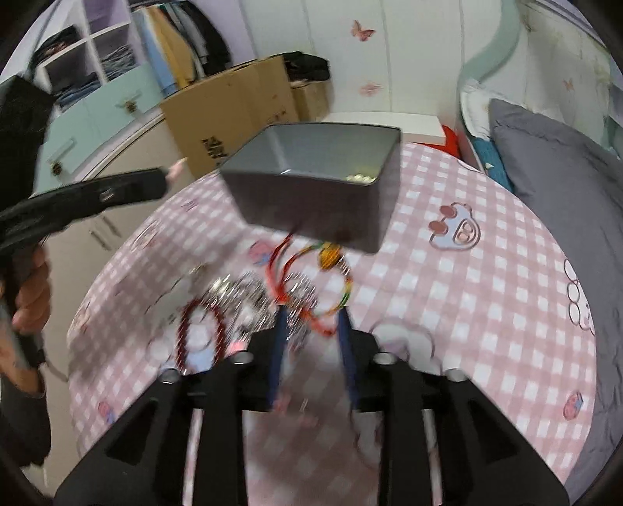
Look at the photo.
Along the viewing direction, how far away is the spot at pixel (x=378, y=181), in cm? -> 13.6
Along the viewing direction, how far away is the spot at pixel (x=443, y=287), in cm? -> 15.1
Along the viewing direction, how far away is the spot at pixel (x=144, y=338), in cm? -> 17.0
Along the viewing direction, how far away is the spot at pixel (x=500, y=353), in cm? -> 11.0
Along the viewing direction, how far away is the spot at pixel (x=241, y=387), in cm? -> 6.7
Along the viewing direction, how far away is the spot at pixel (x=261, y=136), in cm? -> 21.9
